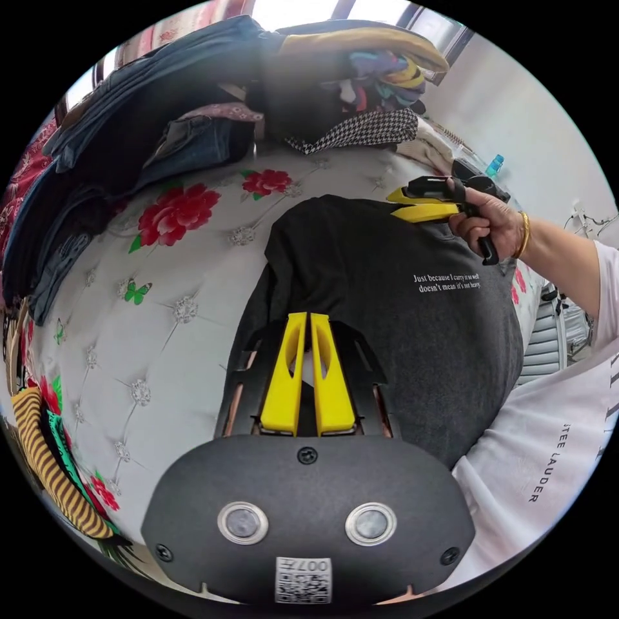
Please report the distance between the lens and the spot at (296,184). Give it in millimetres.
301 millimetres
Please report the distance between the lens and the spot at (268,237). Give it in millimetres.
261 millimetres
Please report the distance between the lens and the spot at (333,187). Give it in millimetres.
316 millimetres
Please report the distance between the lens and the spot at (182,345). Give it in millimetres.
200 millimetres
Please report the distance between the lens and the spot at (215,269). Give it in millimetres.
233 millimetres
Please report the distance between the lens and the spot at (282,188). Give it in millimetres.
294 millimetres
